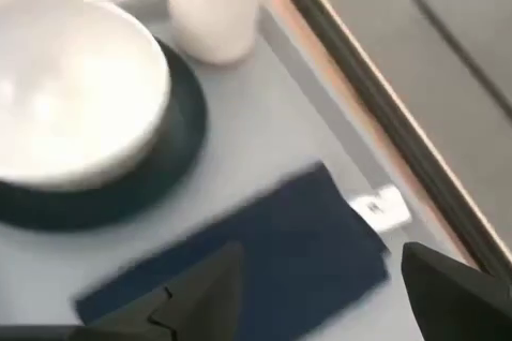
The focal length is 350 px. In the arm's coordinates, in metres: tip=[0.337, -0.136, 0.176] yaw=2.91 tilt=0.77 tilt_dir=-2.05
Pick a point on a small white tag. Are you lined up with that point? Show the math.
Small white tag: pixel (380, 209)
Spot straight below the gripper: (252, 302)
Gap right in the image ~ 0.116 m
Gap up in the image ~ 0.085 m
Image right, in the arm's axes = (cos(yaw), sin(yaw)) = (cos(2.91), sin(2.91)) = (-0.973, 0.230)
Image up, in the arm's axes = (-sin(yaw), cos(yaw)) = (-0.230, -0.973)
Move = gap right * image right + gap up * image up = 0.116 * (-0.973, 0.230) + 0.085 * (-0.230, -0.973) = (-0.132, -0.056) m
Target = tip + move = (0.337, -0.136) + (-0.132, -0.056) = (0.205, -0.192) m
Distance to move = sqrt((-0.132)**2 + (-0.056)**2) = 0.143 m
Lined up (within 0.02 m)? 0.143 >= 0.02, so no
